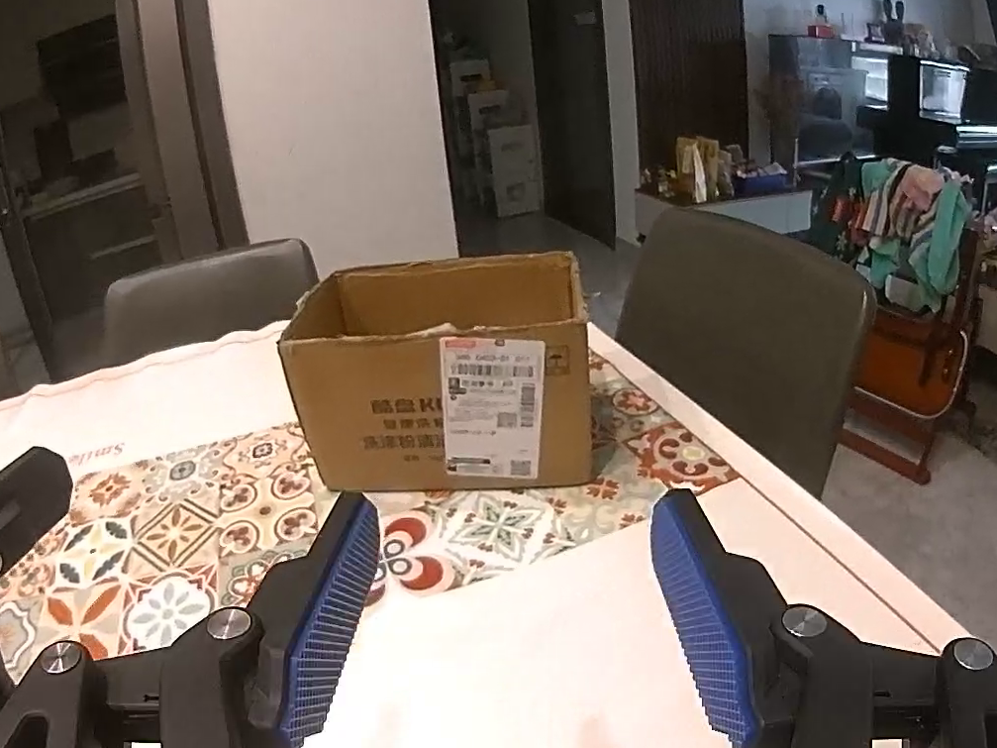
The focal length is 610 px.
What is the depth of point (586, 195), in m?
3.360
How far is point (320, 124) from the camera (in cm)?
148.0
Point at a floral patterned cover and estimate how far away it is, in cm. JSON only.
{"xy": [154, 543], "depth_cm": 44.5}
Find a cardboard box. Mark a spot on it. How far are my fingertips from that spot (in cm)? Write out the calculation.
Where the fingertips would meet: at (517, 511), depth ≈ 12.9 cm
Cardboard box: at (446, 373), depth ≈ 43.3 cm
Ahead = object depth - fingertip depth = 43.3 - 12.9 = 30.4 cm
Right of the fingertips ≈ -4.8 cm
Down from the fingertips ≈ -1.5 cm
Straight-line distance = sqrt(ahead^2 + right^2 + down^2) = sqrt(30.4^2 + (-4.8)^2 + (-1.5)^2) = 30.8 cm
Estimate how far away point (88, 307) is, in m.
2.998
